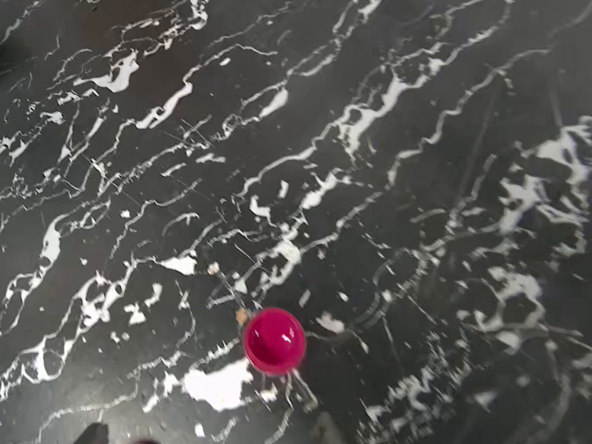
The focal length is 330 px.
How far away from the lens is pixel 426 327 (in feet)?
0.66

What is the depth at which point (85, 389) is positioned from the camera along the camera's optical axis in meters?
0.17

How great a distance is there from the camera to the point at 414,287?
0.21 metres

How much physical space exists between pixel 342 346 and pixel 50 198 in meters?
0.22

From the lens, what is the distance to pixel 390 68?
0.26 metres

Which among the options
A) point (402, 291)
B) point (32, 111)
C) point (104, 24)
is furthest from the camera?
point (104, 24)

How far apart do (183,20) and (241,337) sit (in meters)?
0.23

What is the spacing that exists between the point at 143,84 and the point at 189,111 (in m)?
0.05

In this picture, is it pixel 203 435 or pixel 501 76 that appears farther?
pixel 501 76

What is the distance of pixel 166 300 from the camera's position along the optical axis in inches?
7.72

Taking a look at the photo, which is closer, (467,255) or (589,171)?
(467,255)

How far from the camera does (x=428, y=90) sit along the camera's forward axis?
0.25m

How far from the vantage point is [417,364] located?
0.20 metres

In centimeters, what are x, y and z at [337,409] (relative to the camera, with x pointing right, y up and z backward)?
(2.1, -9.6, -18.4)

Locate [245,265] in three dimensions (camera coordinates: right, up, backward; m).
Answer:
(-0.033, -0.026, -0.206)

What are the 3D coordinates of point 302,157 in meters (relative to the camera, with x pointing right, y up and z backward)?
(0.001, 0.039, -0.231)

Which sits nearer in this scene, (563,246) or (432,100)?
(563,246)

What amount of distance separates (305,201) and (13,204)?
0.709 ft

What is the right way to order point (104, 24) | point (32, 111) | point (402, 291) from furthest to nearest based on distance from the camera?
point (104, 24), point (32, 111), point (402, 291)

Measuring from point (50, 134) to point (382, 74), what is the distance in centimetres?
24.8

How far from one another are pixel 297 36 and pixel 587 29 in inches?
7.03

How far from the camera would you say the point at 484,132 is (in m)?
0.24

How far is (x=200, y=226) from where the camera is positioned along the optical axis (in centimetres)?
21.2
